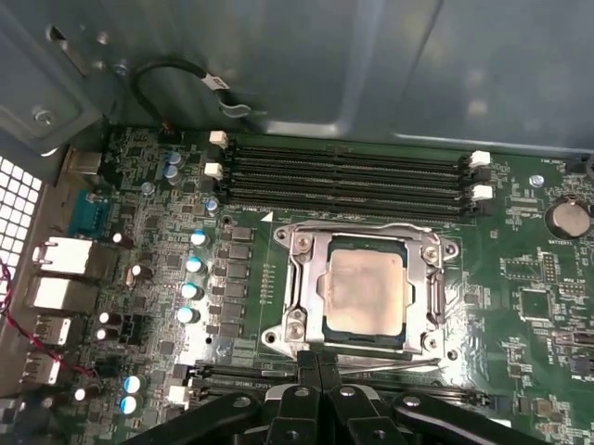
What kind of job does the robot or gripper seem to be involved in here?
It seems to be working on the inside of a computer, near the processor socket.
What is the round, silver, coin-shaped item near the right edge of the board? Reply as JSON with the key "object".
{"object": "coin cell battery"}
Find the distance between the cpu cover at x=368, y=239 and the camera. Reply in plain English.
Roughly 20.2cm.
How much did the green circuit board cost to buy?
The photo can't show what the board cost, so I can't tell.
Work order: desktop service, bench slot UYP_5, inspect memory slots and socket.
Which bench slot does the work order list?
Bench slot UYP_5
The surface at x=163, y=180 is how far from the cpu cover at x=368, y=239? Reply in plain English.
Approximately 12.5cm.
